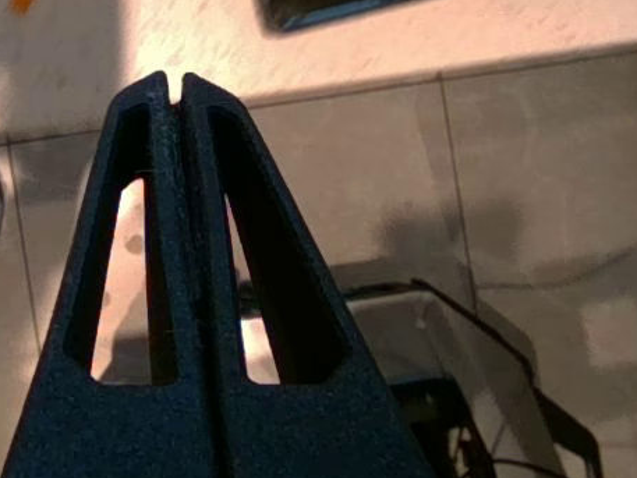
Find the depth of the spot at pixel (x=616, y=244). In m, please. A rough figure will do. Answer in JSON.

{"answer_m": 1.40}

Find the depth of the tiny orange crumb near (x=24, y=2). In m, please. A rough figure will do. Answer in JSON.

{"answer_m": 0.37}

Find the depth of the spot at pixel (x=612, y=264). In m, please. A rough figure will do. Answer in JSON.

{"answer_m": 1.40}

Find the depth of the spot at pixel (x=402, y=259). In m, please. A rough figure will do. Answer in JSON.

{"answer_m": 1.32}

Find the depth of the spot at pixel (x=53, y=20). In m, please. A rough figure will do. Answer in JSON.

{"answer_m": 0.38}

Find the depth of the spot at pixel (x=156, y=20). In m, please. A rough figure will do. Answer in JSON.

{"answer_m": 0.39}

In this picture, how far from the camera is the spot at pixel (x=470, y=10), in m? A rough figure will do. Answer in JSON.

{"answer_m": 0.43}

